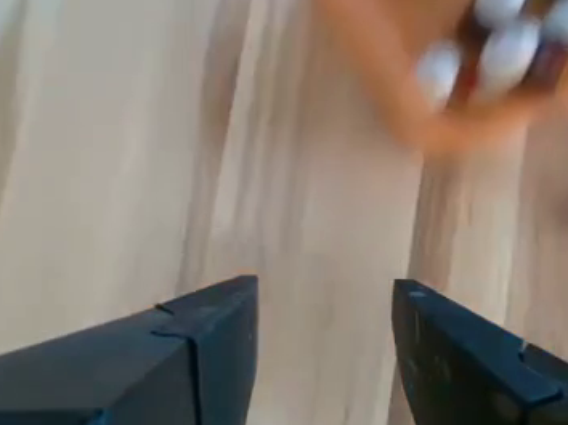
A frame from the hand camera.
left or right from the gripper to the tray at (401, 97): right
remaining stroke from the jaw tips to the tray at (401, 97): 13.4 centimetres
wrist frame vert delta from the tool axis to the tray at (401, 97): up: 2.2 centimetres
